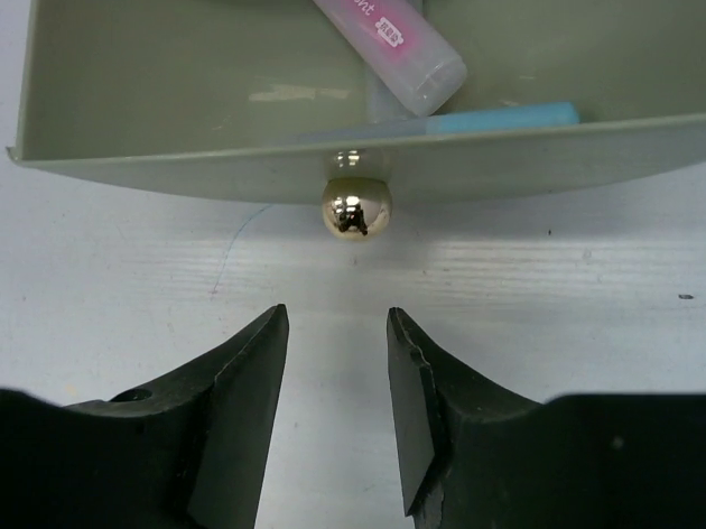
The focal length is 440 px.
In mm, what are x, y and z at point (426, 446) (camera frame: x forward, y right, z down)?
(71, 12, 30)

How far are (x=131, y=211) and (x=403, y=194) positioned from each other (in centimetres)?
16.9

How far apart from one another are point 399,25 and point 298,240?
4.04 inches

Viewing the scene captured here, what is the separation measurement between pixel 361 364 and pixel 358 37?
0.132 m

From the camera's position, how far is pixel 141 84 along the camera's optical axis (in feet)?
0.561

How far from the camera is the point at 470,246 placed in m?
0.184

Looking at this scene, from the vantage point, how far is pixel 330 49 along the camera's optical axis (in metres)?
0.188

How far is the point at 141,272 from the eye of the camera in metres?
0.241

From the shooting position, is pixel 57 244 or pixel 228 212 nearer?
pixel 228 212

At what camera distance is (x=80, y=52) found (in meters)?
0.155

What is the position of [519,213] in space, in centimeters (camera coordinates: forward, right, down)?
(17.8, 6.8, -2.1)

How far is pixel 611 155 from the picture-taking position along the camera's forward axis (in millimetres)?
103

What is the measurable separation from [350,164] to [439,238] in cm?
8.0

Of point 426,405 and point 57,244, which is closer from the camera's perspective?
point 426,405

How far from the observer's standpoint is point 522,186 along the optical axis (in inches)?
5.56

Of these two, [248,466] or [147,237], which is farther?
[147,237]

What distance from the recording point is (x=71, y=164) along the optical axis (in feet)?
0.442
